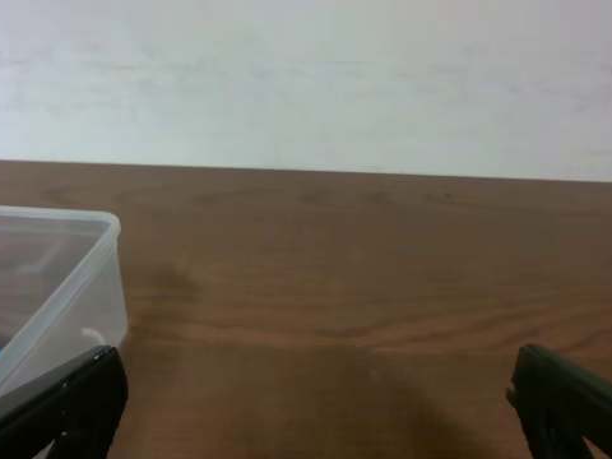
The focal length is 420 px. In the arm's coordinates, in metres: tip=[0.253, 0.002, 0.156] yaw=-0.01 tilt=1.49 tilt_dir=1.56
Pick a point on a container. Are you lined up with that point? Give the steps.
Container: at (13, 267)
Spot straight below the gripper: below the image
Error right in the image ≈ -0.247 m
Error up in the image ≈ 0.212 m
Image right, in the arm's axes = (cos(yaw), sin(yaw)) = (cos(-0.01), sin(-0.01)) = (1.000, -0.010)
Image up, in the arm's axes = (-sin(yaw), cos(yaw)) = (0.010, 1.000)
Move = error right * image right + error up * image up = -0.247 * (1.000, -0.010) + 0.212 * (0.010, 1.000) = (-0.245, 0.214) m
Target = tip + move = (0.253, 0.002) + (-0.245, 0.214) = (0.008, 0.216) m
Length of the move = sqrt((-0.245)^2 + 0.214^2) = 0.325 m
Lined up (within 0.02 m)? 0.325 >= 0.02, so no
